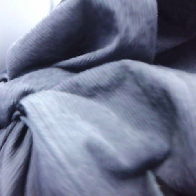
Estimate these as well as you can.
<question>In this picture, how far from the camera is point (3, 41)? Use metres. Use a full sentence.</question>
<answer>The estimated depth of point (3, 41) from the camera is 0.182 m.</answer>
<question>Find the depth of point (126, 115). Use metres. Use a full sentence.</question>
<answer>Measured from the camera, point (126, 115) is 0.098 m away.</answer>
<question>nearer the camera? point (6, 9) or point (125, 113)
Use a full sentence.</question>
<answer>Comparing point (6, 9) with point (125, 113), the nearer to the camera is point (125, 113).</answer>
<question>Is point (3, 55) farther from the camera than point (150, 119), or is it the other way around? Use a full sentence.</question>
<answer>From the camera's viewpoint, the farther of point (3, 55) and point (150, 119) is point (3, 55).</answer>
<question>Range to point (18, 36)? Use metres. Use a full sentence.</question>
<answer>The camera sees point (18, 36) at a depth of 0.198 m.</answer>
